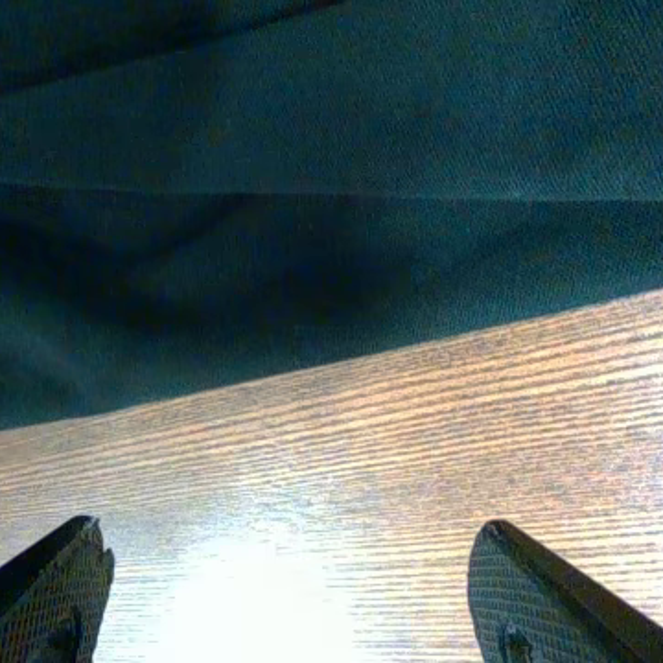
The separation between the fingertips and the dark fabric seen at (94, 209) measures 14 centimetres.
